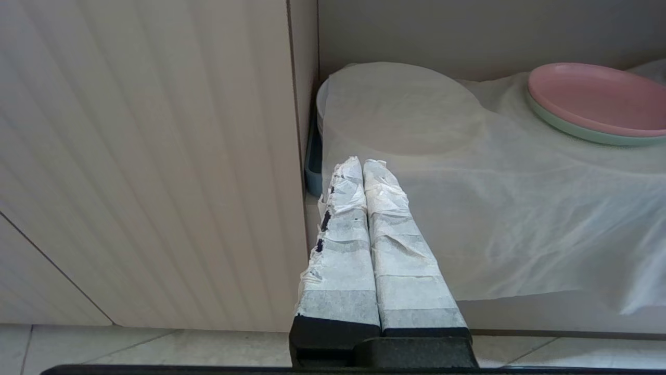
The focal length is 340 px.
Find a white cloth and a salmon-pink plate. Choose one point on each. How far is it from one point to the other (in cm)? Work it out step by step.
White cloth: at (537, 203), depth ~ 41.1 cm
Salmon-pink plate: at (609, 100), depth ~ 50.4 cm
Offset in the image plane ~ 22.3 cm
Depth offset = 50.4 - 41.1 = 9.3 cm
Distance = sqrt(offset in the image plane**2 + depth offset**2) = sqrt(22.3**2 + 9.3**2) = 24.2 cm
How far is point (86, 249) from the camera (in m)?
0.499
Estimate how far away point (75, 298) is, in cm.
60.8
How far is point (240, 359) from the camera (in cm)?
69.3
